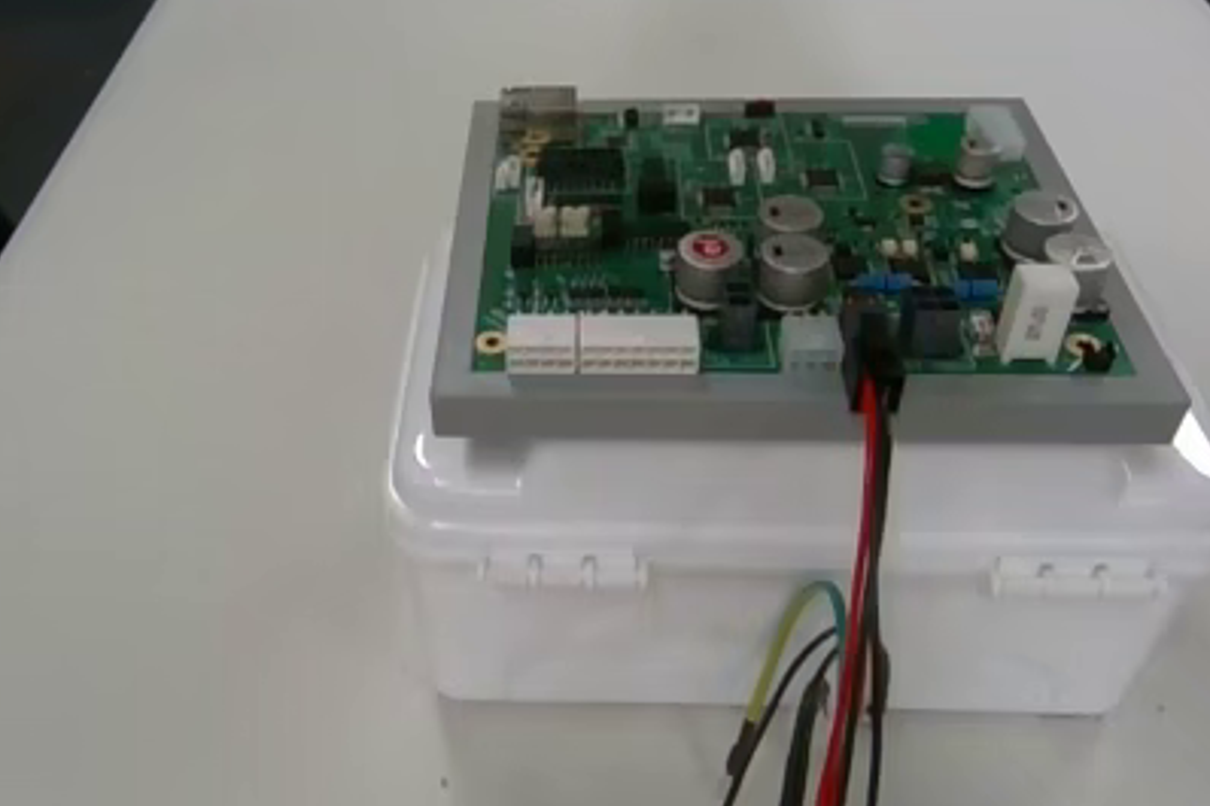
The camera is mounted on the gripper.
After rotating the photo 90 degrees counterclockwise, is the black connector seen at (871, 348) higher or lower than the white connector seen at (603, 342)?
Higher.
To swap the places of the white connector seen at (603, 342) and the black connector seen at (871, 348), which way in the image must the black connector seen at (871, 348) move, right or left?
Left.
